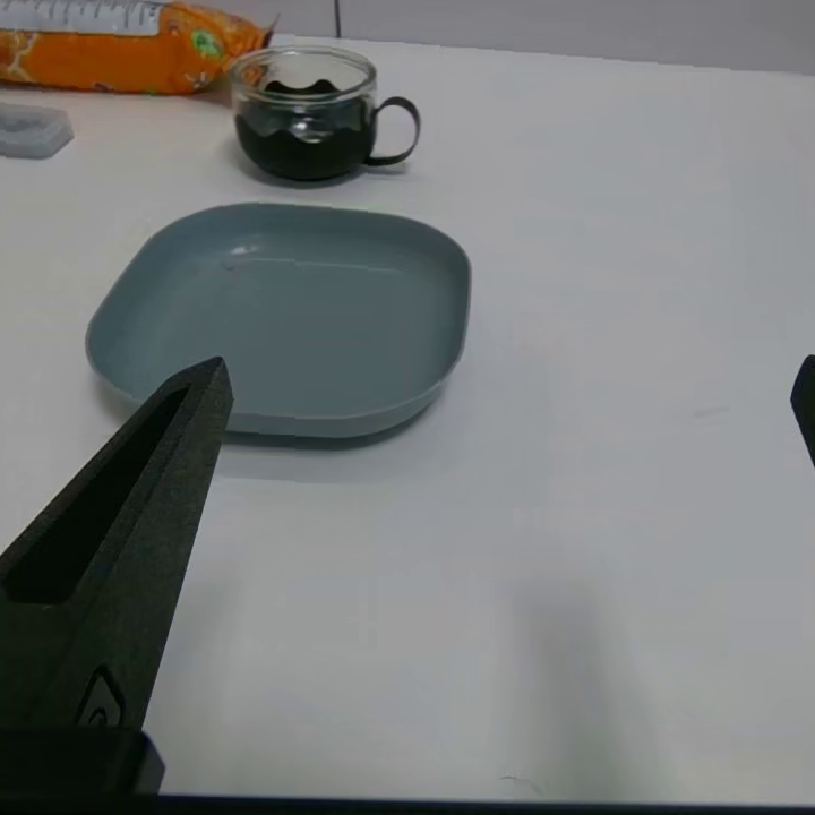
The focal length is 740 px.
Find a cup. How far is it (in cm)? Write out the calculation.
Location: (327, 145)
Opposite edges: (236, 121), (408, 100)
Span in the image = sqrt((408 - 236)^2 + (121 - 100)^2) = 173 px
Actual span ≈ 8.8 cm
Depth = focal length * actual span / span in the image = 740 * 8.8 / 173 = 37.6 cm
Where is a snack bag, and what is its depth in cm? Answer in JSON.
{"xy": [130, 46], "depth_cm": 44.1}
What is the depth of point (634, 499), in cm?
24.3
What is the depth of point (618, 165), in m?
0.430
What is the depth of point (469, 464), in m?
0.251
